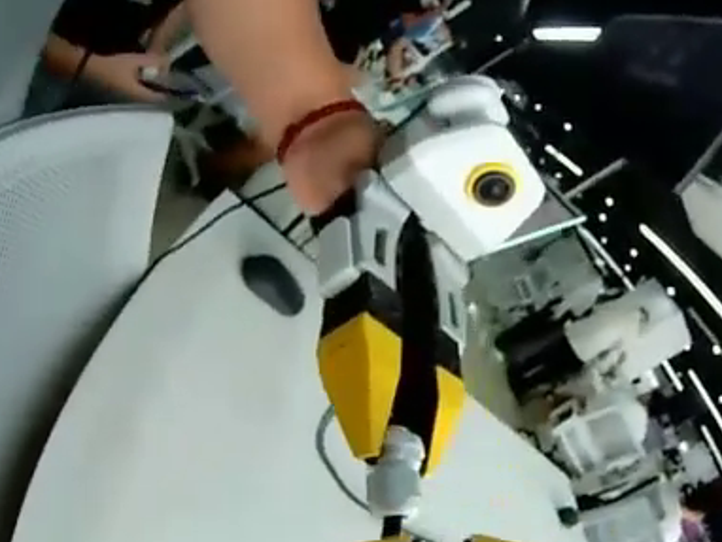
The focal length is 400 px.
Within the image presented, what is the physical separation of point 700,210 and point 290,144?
3519 millimetres

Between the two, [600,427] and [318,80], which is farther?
[600,427]

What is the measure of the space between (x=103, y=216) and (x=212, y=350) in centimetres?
17.6

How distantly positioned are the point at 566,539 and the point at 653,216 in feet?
15.97

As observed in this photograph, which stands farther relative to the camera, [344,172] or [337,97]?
[337,97]

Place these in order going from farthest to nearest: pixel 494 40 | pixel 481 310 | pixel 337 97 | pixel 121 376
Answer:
pixel 481 310 → pixel 494 40 → pixel 121 376 → pixel 337 97

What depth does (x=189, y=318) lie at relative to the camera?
1.264 ft

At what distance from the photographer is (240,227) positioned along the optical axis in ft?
1.80

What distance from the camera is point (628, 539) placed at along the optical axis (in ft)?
2.57

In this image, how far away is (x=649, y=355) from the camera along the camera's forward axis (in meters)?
2.96

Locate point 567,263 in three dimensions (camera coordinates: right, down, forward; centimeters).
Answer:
(251.4, -16.6, 445.9)

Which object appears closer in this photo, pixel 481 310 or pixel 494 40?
pixel 494 40

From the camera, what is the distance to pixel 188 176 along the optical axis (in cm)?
173.0

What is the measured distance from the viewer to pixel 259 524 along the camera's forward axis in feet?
0.94

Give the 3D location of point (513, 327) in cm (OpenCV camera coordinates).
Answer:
(155.3, 55.9, 385.5)

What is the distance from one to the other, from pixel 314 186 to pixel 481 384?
10.207 ft

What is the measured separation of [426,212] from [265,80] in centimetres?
14.7

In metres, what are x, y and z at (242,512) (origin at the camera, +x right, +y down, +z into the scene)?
(-0.109, 0.197, 0.284)

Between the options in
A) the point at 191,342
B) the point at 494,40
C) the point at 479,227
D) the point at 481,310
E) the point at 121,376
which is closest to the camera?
the point at 479,227

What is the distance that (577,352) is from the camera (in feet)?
10.19

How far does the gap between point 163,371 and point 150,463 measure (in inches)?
3.47

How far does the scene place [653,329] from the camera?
2.95 m

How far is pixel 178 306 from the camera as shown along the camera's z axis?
382 millimetres
